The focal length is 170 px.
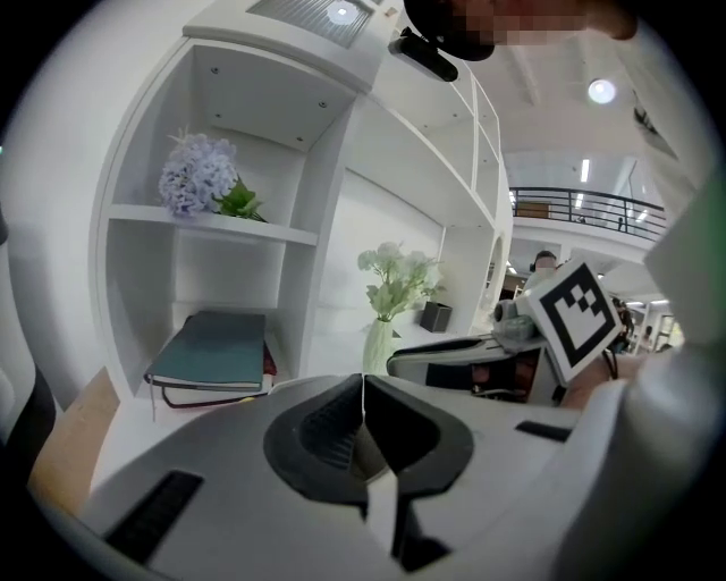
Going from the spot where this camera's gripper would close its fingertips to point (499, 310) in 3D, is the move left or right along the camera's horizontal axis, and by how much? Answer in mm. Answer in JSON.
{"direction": "right", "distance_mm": 126}

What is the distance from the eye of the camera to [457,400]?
0.066 meters

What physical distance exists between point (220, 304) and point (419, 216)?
0.751 metres

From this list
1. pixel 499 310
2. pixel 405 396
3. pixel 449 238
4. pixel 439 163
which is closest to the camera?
pixel 405 396

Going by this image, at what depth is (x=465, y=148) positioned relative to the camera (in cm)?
41.7

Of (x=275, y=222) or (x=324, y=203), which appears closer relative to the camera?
(x=324, y=203)

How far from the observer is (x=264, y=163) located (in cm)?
31.6

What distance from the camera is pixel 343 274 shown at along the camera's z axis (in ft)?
1.744

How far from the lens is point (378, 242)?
0.582 m

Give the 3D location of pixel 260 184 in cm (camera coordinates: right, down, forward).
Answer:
(-23.9, -24.7, 32.5)

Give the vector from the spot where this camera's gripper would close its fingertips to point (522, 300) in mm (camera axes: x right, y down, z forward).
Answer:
(131, -45, 8)

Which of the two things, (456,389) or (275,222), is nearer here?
(456,389)

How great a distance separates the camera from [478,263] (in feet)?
2.176

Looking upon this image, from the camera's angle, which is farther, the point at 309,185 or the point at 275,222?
the point at 275,222

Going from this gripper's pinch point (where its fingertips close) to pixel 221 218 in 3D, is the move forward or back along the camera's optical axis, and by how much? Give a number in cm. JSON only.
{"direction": "forward", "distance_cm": 3.3}

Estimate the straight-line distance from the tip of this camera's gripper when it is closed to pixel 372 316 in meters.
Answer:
0.522

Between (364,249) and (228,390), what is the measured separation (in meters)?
0.503

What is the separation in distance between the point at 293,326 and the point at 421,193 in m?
0.545

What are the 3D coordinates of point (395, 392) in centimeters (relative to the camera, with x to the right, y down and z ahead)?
(1.7, 5.3, 8.1)

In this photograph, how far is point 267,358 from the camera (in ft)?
0.797

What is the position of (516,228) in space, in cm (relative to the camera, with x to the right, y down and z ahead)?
(355.5, -143.7, 305.9)

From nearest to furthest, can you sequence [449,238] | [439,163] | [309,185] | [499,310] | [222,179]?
[222,179] < [499,310] < [309,185] < [439,163] < [449,238]

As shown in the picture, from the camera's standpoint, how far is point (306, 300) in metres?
0.228

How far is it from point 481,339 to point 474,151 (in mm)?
605

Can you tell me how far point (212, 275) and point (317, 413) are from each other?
0.427 metres

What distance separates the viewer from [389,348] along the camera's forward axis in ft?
1.184

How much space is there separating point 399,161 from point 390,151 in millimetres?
45
